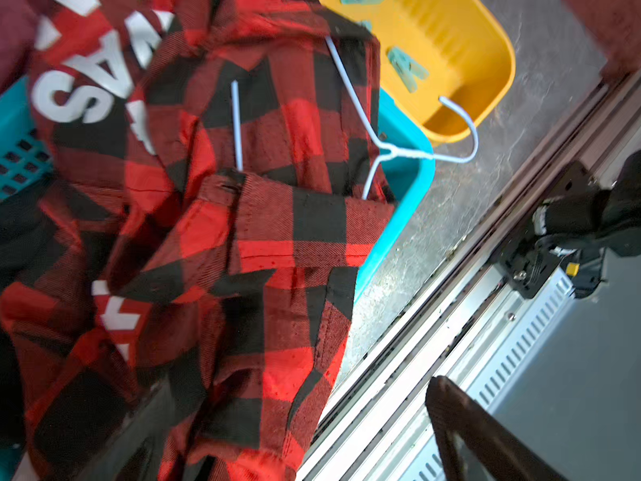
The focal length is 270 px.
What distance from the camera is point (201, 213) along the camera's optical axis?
14.1cm

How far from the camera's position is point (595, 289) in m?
0.40

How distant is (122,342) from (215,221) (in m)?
0.08

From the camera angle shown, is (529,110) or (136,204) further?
(529,110)

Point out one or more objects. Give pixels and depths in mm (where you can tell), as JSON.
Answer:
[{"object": "red-and-black plaid shirt", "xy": [251, 257], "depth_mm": 145}, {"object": "pale hanger", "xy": [359, 108]}]

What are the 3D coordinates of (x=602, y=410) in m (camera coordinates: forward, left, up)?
(0.381, -0.365, -0.206)

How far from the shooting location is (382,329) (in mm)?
319

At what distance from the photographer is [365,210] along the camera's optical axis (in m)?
0.19

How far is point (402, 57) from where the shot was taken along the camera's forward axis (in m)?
0.35

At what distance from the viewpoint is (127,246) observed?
147 mm

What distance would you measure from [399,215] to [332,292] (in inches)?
3.14

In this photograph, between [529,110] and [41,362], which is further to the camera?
[529,110]

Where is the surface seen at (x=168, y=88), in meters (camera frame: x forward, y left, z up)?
(0.157, 0.093, 0.087)

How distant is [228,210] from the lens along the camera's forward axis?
0.504ft

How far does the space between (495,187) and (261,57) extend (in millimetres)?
340

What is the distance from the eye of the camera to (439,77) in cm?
36.9

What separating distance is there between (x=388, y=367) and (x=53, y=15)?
37.9 centimetres

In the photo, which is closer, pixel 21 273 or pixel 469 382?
pixel 21 273
